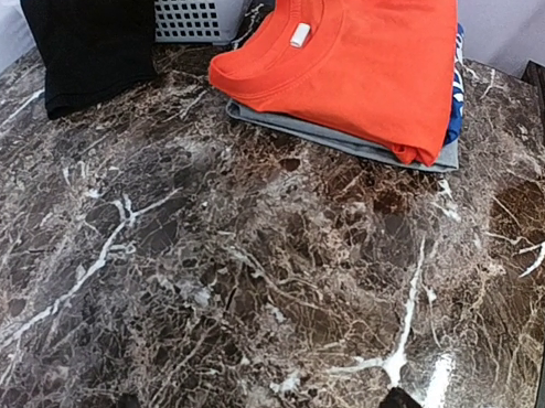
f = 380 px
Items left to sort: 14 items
<question>Can you tell if the spot at x=70, y=317 is closer to the camera than the black garment located at x=93, y=39? Reply YES or NO.</question>
<answer>YES.</answer>
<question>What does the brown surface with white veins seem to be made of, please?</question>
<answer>It seems to be made of marble or a marble-look material.</answer>
<question>Need the closer of the spot at x=57, y=407 and the spot at x=85, y=138 to the camera. Tell me briefly.</question>
<answer>The spot at x=57, y=407, it seems.</answer>
<question>Measure the black garment located at x=93, y=39 to the spot at x=206, y=29, straight line. Answer in a sentence.</question>
<answer>It comes to 13.6 cm.</answer>
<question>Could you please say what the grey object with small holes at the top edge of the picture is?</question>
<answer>A plastic basket</answer>
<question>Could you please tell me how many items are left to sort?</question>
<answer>14 items</answer>
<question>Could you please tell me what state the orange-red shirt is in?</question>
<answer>Neatly folded</answer>
